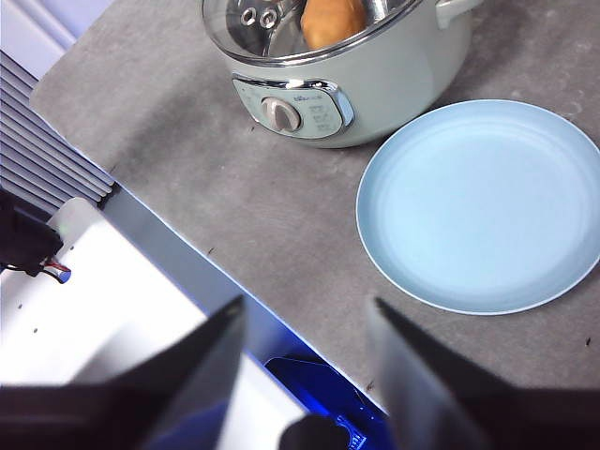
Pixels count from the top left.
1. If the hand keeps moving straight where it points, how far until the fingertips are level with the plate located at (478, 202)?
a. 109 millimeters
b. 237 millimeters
b
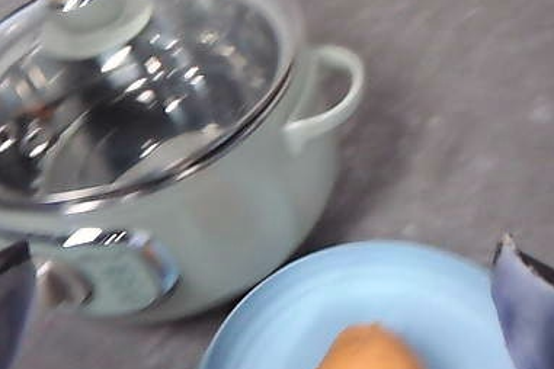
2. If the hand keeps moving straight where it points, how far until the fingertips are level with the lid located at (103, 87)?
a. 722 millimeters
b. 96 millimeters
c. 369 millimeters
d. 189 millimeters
c
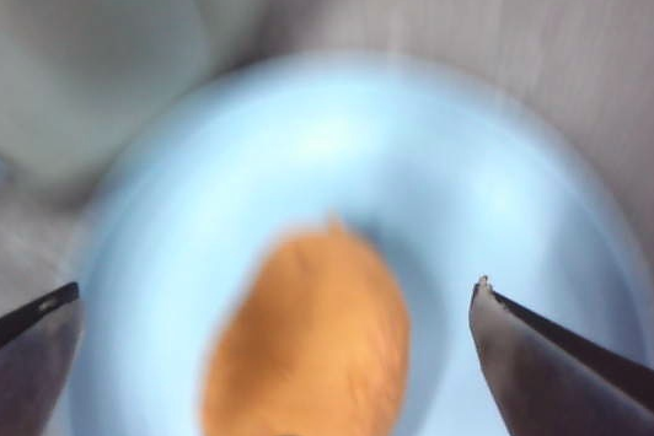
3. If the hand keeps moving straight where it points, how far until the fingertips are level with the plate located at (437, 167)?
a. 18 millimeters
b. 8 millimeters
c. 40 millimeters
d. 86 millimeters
d
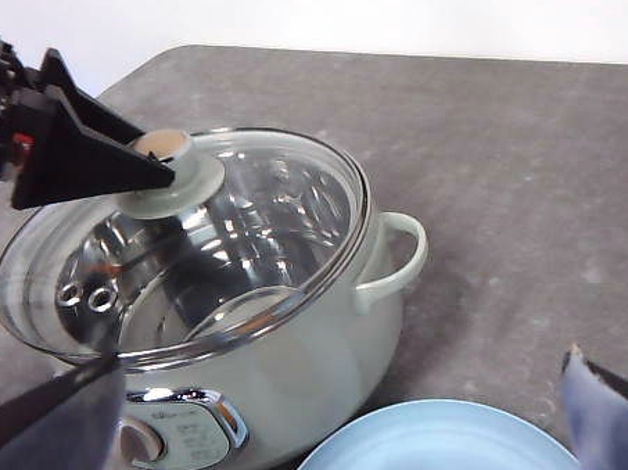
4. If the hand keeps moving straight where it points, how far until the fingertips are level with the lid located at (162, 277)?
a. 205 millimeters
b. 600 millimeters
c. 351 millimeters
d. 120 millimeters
c
